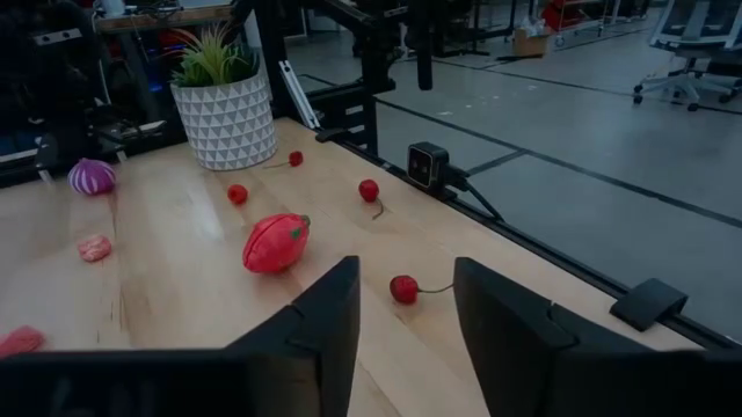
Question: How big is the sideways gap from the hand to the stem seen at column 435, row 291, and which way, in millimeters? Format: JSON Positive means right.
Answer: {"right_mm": 43}

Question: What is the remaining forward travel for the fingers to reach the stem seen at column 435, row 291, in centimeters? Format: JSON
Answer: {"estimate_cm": 18.6}

